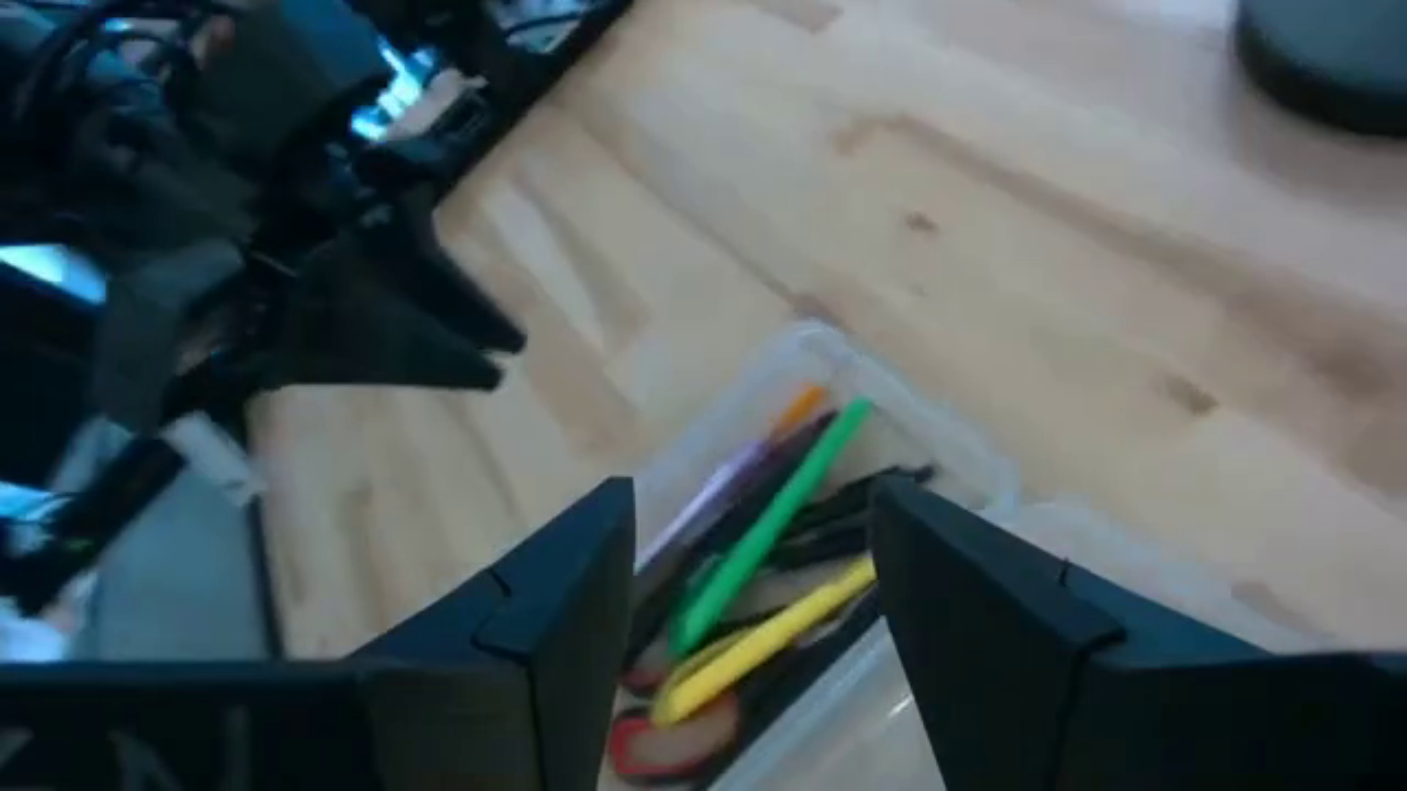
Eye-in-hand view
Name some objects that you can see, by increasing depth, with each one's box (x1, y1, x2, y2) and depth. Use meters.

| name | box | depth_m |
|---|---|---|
| yellow pen | [651, 556, 875, 727] | 0.287 |
| green pen | [671, 398, 873, 657] | 0.297 |
| clear plastic container | [635, 321, 1020, 776] | 0.314 |
| purple pen | [635, 439, 772, 576] | 0.330 |
| orange pen | [767, 382, 827, 442] | 0.340 |

